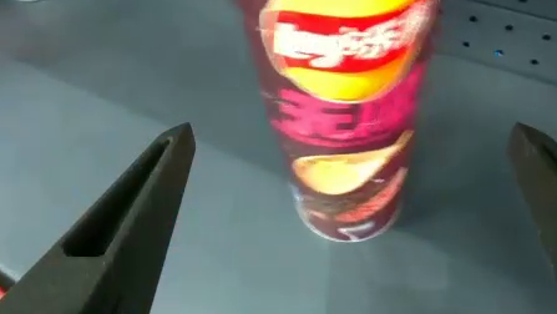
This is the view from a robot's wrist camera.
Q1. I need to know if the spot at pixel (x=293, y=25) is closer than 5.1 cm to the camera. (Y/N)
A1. N

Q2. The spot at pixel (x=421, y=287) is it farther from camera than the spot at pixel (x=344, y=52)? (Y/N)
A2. Y

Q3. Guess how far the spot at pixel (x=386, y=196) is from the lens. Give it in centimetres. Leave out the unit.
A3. 20.2

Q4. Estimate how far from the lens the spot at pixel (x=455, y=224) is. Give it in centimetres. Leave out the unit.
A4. 24.0

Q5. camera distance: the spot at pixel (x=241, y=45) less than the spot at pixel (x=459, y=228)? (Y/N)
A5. N

